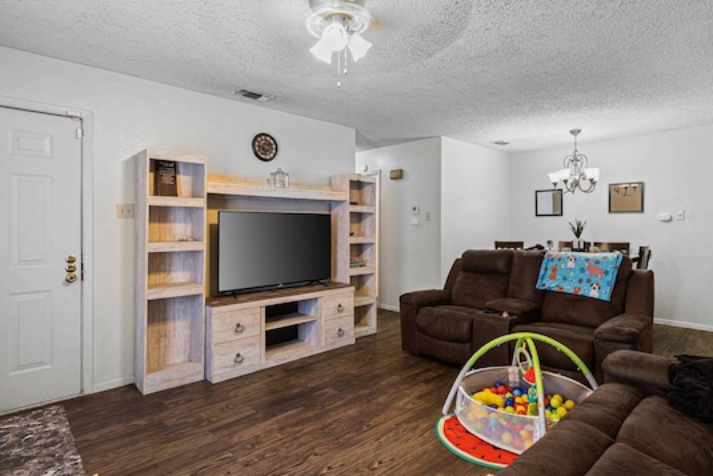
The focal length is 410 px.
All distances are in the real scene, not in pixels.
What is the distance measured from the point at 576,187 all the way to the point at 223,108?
481cm

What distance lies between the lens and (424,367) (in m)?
3.72

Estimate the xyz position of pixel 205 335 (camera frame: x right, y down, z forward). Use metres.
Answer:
(-1.26, 0.81, 3.52)

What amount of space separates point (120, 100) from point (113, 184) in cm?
69

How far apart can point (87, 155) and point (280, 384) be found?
2.36 metres

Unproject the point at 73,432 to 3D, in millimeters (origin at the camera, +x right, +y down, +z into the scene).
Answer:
(-1754, 1207, 2654)

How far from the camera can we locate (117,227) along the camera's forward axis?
3390mm

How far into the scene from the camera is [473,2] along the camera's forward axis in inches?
85.3

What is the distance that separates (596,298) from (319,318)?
2.56 meters

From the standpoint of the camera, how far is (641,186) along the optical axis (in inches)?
211

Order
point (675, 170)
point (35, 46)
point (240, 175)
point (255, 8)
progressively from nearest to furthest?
point (255, 8)
point (35, 46)
point (240, 175)
point (675, 170)

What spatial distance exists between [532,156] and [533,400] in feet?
17.0

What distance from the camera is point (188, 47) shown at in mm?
2850

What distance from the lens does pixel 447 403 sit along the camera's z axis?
8.63 ft

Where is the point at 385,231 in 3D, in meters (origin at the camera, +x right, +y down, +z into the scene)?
(0.47, -0.11, 6.36)

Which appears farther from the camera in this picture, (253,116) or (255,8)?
(253,116)

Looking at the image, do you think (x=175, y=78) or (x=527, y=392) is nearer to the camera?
(x=527, y=392)

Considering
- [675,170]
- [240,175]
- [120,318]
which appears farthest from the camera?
[675,170]

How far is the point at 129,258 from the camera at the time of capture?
3450 mm

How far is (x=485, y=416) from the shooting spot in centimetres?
229

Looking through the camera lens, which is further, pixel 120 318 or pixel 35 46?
pixel 120 318

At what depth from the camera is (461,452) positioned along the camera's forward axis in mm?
2275

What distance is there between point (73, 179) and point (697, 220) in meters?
6.60
